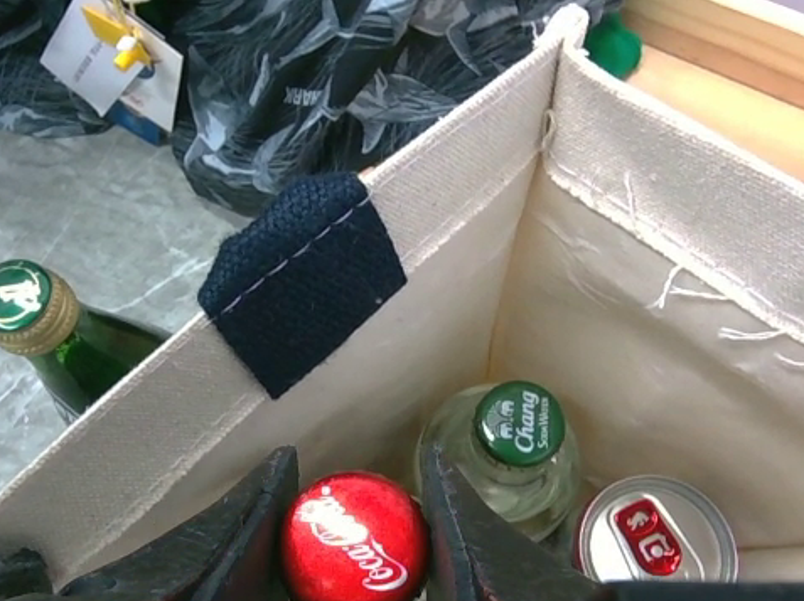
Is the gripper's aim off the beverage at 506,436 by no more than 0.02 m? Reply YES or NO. NO
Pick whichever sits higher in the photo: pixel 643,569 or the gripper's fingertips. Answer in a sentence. In the photo, the gripper's fingertips appear higher than pixel 643,569.
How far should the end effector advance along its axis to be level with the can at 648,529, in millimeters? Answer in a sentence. The approach depth from the fingertips to the can at 648,529 is about 24 mm.
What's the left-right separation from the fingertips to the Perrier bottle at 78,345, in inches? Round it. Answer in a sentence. The lateral offset of the Perrier bottle at 78,345 from the gripper fingertips is 4 in to the left.
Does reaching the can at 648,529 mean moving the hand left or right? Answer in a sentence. Compared with the jaws, the can at 648,529 is off to the right.
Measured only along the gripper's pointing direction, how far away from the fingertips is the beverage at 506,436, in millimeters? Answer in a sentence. The remaining forward travel before the fingers are even with the beverage at 506,436 is 33 mm.
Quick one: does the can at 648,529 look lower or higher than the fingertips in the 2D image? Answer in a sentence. In the 2D image, the can at 648,529 appears lower than the fingertips.
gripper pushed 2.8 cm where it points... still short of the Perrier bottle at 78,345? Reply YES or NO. YES
